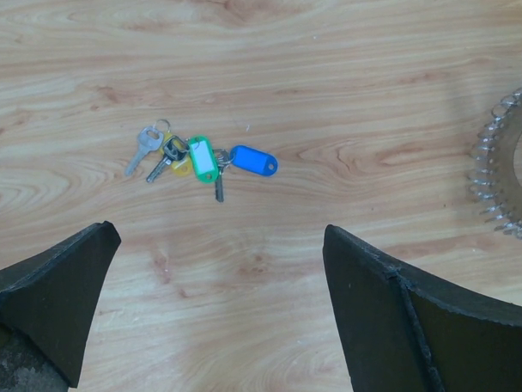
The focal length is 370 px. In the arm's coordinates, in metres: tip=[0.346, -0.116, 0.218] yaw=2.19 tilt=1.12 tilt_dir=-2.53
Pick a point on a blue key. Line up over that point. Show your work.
Blue key: pixel (253, 160)
Spot straight below the gripper: (212, 256)
Error right in the picture: about 0.039 m
Error up in the picture: about 0.093 m
Picture right, in the arm's axes = (cos(yaw), sin(yaw)) = (cos(2.19), sin(2.19)) = (-0.580, 0.814)
Picture up, in the arm's axes = (-sin(yaw), cos(yaw)) = (-0.814, -0.580)
Move = error right * picture right + error up * picture up = 0.039 * (-0.580, 0.814) + 0.093 * (-0.814, -0.580) = (-0.098, -0.022) m
Goal = tip + move = (0.346, -0.116) + (-0.098, -0.022) = (0.248, -0.138) m
Distance to move = sqrt((-0.098)^2 + (-0.022)^2) = 0.100 m
Already lined up (within 0.02 m)? 0.100 >= 0.02, so no
